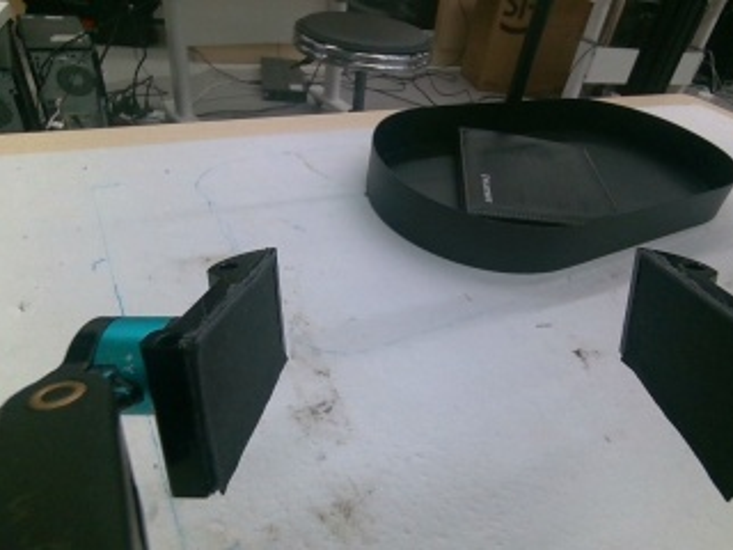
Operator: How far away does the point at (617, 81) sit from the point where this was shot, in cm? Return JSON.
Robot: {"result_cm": 210.5}
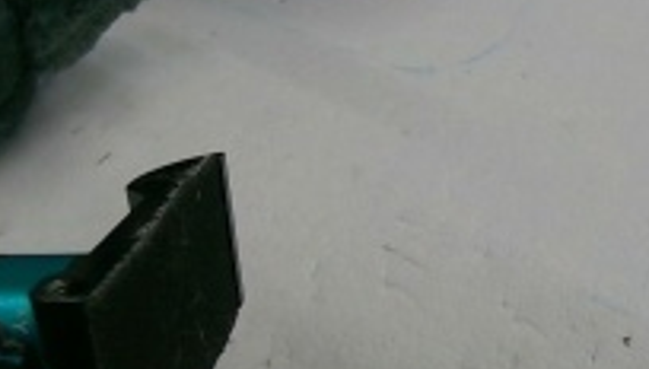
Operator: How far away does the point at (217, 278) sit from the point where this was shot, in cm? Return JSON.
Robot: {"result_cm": 10.3}
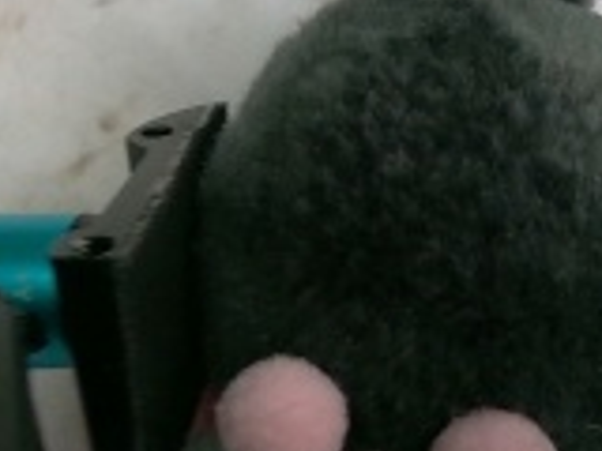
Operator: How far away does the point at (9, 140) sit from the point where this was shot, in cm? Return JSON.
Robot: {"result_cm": 11.5}
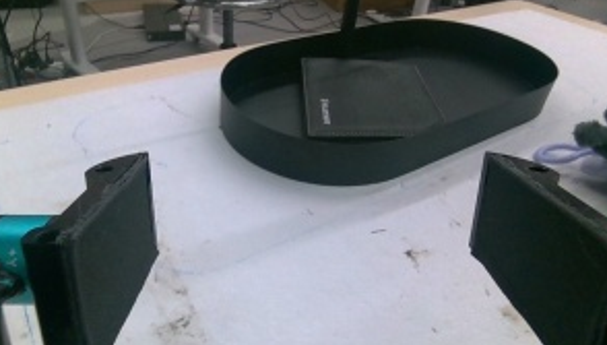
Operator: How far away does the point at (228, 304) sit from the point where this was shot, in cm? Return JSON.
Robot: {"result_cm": 19.8}
